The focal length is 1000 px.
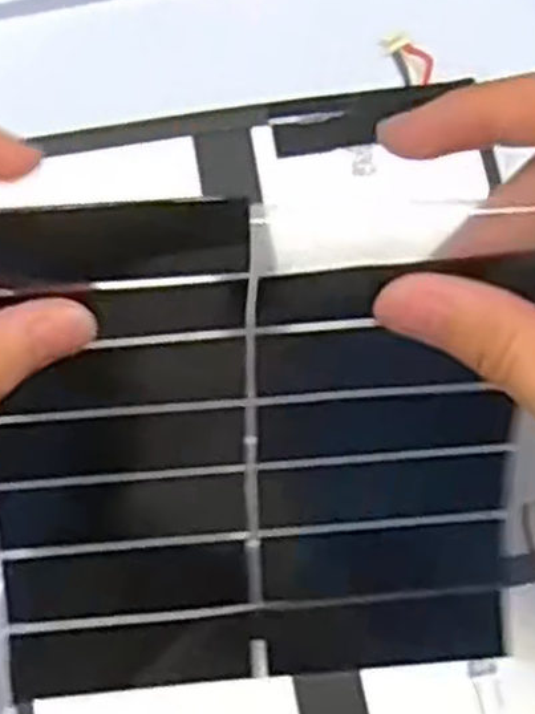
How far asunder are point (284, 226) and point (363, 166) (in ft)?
0.110

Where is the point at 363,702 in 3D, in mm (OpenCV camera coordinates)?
(26, 97, 293)

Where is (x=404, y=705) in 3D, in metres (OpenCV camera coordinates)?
(0.038, 0.098, 0.294)

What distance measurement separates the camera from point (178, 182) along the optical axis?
1.045ft

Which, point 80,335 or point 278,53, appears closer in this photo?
point 80,335

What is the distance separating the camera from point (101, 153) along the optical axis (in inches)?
12.29

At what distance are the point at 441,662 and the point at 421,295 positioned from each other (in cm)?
11.9

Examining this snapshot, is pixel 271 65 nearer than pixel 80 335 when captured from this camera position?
No

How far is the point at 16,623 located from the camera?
278 mm

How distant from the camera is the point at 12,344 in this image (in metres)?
0.217

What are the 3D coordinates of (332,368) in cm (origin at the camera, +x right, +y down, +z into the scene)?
(1.6, 0.3, 26.1)

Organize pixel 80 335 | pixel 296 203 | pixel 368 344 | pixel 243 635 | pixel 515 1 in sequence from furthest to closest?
pixel 515 1 > pixel 296 203 > pixel 243 635 > pixel 368 344 > pixel 80 335

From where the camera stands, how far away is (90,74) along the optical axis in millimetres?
366

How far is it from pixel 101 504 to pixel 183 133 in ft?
0.409

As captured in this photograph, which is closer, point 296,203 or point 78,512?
point 78,512

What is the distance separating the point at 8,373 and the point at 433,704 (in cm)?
16.0

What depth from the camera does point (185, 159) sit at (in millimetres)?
321

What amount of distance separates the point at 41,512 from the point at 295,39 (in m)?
0.211

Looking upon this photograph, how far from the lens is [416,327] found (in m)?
0.240

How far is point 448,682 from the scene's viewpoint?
29.7cm

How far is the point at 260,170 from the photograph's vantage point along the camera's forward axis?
1.062ft

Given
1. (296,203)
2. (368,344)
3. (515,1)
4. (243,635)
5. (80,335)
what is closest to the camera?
(80,335)

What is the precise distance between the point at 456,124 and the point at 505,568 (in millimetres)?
136
